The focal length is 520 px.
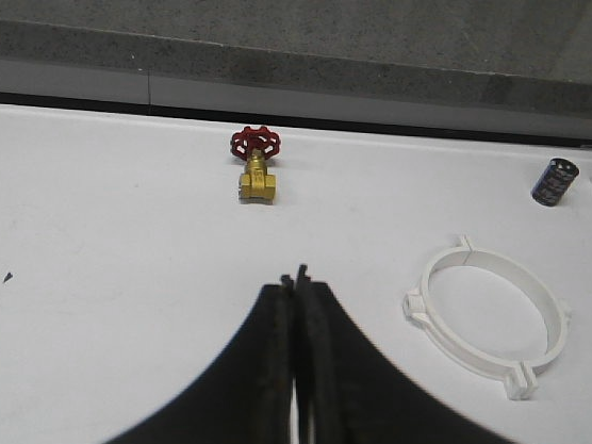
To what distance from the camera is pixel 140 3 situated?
52.3cm

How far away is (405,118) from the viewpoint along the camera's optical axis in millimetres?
629

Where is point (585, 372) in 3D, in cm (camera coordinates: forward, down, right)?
(43.4, 12.1, 23.4)

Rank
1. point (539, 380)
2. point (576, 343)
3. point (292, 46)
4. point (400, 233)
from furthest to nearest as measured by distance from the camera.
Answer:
point (292, 46) → point (400, 233) → point (576, 343) → point (539, 380)

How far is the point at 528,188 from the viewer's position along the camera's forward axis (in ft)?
1.971

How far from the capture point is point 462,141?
65.0 cm

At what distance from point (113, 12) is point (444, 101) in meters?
0.377

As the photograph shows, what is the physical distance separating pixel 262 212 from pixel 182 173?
94mm

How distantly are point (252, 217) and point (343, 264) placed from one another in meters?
0.097

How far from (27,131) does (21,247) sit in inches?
6.30

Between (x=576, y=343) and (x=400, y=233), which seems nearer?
(x=576, y=343)

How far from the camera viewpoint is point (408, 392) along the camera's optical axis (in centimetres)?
7.7

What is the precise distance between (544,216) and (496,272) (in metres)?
0.118

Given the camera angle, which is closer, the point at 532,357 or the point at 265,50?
the point at 532,357

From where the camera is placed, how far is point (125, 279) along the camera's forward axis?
42.5 cm

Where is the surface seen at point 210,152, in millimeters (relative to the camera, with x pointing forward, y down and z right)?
(556, -74, -92)

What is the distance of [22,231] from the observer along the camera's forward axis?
44.2 centimetres

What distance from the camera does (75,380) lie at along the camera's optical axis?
36.1cm

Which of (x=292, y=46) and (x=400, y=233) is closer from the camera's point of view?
(x=400, y=233)

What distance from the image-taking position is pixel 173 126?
0.578m

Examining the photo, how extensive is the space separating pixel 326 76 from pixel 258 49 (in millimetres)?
82

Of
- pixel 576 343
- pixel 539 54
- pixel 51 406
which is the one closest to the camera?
pixel 51 406

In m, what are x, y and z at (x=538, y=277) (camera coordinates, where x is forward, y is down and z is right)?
(0.480, 0.050, 0.219)
